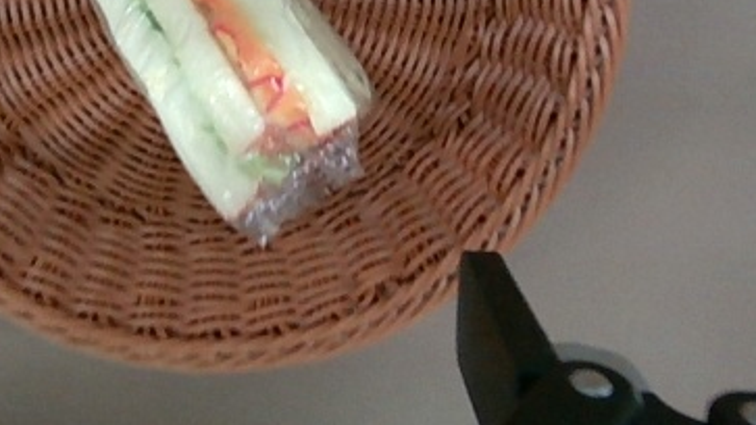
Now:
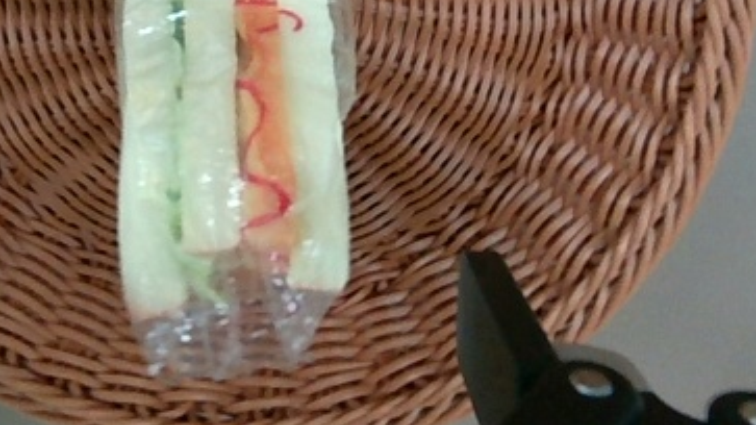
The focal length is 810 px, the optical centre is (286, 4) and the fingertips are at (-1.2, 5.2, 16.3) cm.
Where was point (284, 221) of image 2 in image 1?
[286, 95]
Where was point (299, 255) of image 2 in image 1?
[312, 110]
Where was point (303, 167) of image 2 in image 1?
[277, 51]
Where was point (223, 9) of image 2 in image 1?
out of view
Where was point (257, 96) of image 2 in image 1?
[226, 30]
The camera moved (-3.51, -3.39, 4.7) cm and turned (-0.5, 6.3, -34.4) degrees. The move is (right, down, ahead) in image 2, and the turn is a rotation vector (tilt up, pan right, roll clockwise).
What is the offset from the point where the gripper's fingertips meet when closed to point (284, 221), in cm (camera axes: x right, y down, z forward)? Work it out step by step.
Same point in image 1: (286, 95)
Lens distortion: small
Without the rotation = (286, 95) rotated by (0.5, -6.3, 34.4) degrees = (152, 47)
Disparity in y = 47 - 221 = -174 px
Pixels from centre = 47 - 4 = 43 px
Depth = (focal length * move down - pixels from centre * move ahead) / disparity = (810 * (-3.39) - 43 * 4.7) / (-174) = (-2745.9 - 202.1) / (-174) = -2948 / (-174) = 16.9 cm
Right of the camera = (x - centre x) * depth / focal length = (284 - 286) * 16.9 / 810 = 0.0 cm
Down from the camera = (y - centre y) * depth / focal length = (221 - 4) * 16.9 / 810 = 4.5 cm
From the fingertips = (right, down, depth) - fingertips = (0.0, 4.5, 16.9) - (-1.2, 5.2, 16.3) = (1.2, -0.7, 0.6) cm
Between the fingers? maybe
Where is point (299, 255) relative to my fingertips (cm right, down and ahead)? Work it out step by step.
Same point in image 1: (312, 110)
Lens distortion: small
Without the rotation = (312, 110) rotated by (0.5, -6.3, 34.4) degrees = (165, 74)
Disparity in y = 74 - 255 = -181 px
Pixels from centre = 74 - 4 = 70 px
Depth = (focal length * move down - pixels from centre * move ahead) / disparity = (810 * (-3.39) - 70 * 4.7) / (-181) = (-2745.9 - 329) / (-181) = -3074.9 / (-181) = 17.0 cm
Right of the camera = (x - centre x) * depth / focal length = (299 - 286) * 17.0 / 810 = 0.3 cm
Down from the camera = (y - centre y) * depth / focal length = (255 - 4) * 17.0 / 810 = 5.3 cm
From the fingertips = (right, down, depth) - fingertips = (0.3, 5.3, 17.0) - (-1.2, 5.2, 16.3) = (1.5, 0.1, 0.7) cm
Between the fingers? maybe
